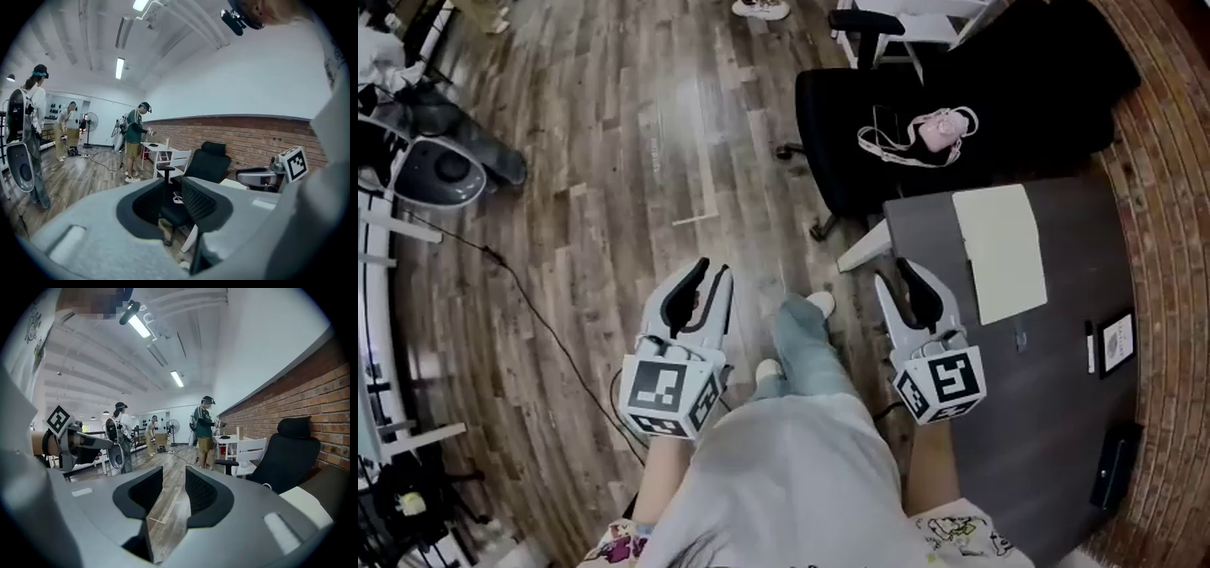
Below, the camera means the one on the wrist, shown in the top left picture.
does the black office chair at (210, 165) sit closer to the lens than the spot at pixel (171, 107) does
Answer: yes
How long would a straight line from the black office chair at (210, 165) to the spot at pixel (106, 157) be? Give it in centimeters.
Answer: 293.0 cm or so.
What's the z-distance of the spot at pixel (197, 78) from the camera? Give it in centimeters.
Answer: Its depth is about 131.2 cm.
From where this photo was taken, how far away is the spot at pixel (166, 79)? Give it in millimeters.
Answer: About 2235 mm from the camera.
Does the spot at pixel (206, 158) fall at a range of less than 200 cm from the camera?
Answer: yes
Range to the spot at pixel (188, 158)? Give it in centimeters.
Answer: 129.4 cm or so.
